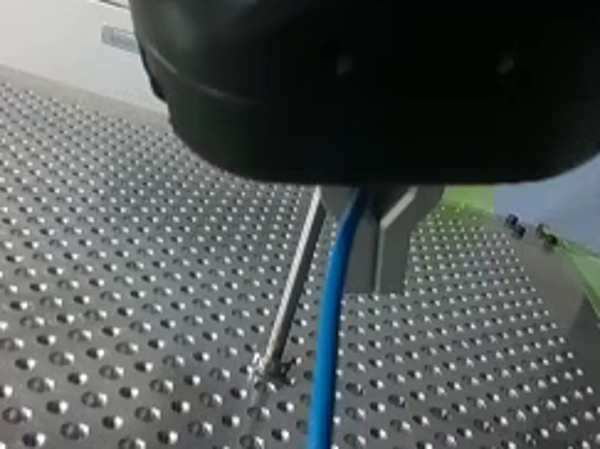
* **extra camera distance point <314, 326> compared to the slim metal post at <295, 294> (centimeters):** 6
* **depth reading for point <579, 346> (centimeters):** 46
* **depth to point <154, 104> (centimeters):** 115
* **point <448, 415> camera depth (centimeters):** 34
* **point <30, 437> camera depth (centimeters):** 25
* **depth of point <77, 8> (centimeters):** 112
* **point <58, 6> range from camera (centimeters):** 112
